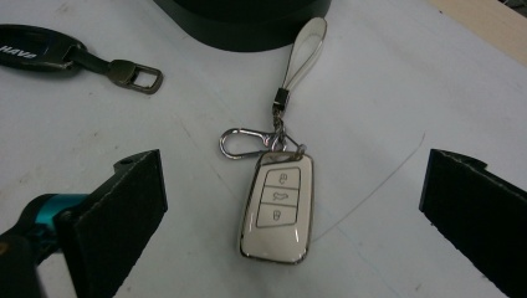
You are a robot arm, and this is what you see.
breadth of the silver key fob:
3.7 cm
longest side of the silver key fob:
6.5 cm
